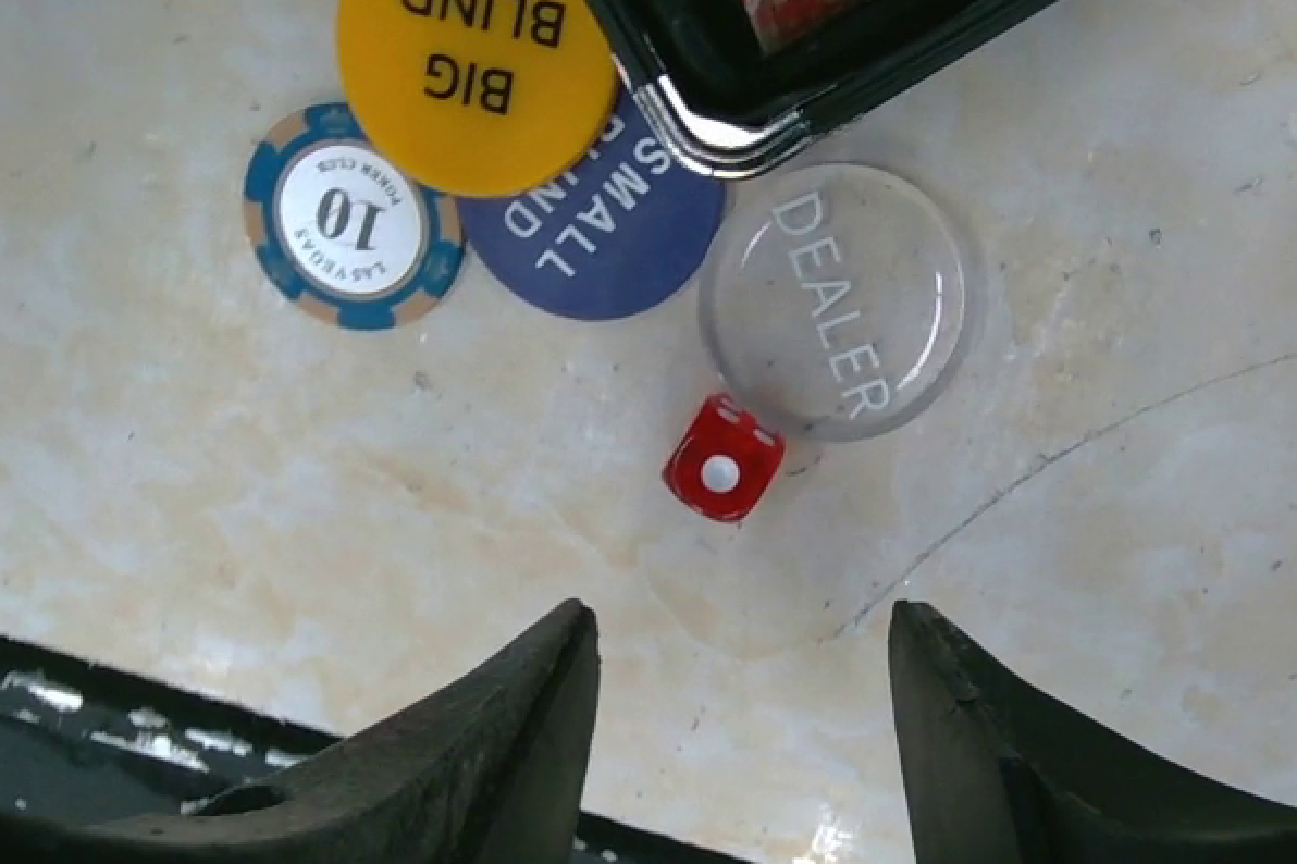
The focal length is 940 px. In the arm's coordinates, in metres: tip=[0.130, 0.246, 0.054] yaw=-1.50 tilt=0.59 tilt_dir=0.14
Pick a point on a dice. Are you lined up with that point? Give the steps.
Dice: at (723, 460)
Spot straight below the gripper: (762, 531)
Error right in the picture ~ -0.007 m
Error up in the picture ~ 0.020 m
Picture right, in the arm's axes = (cos(yaw), sin(yaw)) = (cos(-1.50), sin(-1.50)) = (0.071, -0.997)
Picture up, in the arm's axes = (-sin(yaw), cos(yaw)) = (0.997, 0.071)
Move = error right * picture right + error up * picture up = -0.007 * (0.071, -0.997) + 0.020 * (0.997, 0.071) = (0.019, 0.008) m
Target = tip + move = (0.130, 0.246) + (0.019, 0.008) = (0.149, 0.254) m
Length of the move = sqrt(0.019**2 + 0.008**2) = 0.021 m
Lined up (within 0.02 m)? 0.021 >= 0.02, so no
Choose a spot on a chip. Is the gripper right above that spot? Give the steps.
Chip: at (360, 240)
Spot straight below the gripper: (762, 531)
Error right in the picture ~ -0.073 m
Error up in the picture ~ 0.057 m
Picture right, in the arm's axes = (cos(yaw), sin(yaw)) = (cos(-1.50), sin(-1.50)) = (0.071, -0.997)
Picture up, in the arm's axes = (-sin(yaw), cos(yaw)) = (0.997, 0.071)
Move = error right * picture right + error up * picture up = -0.073 * (0.071, -0.997) + 0.057 * (0.997, 0.071) = (0.052, 0.077) m
Target = tip + move = (0.130, 0.246) + (0.052, 0.077) = (0.182, 0.323) m
Length of the move = sqrt(0.052**2 + 0.077**2) = 0.093 m
Lined up (within 0.02 m)? 0.093 >= 0.02, so no
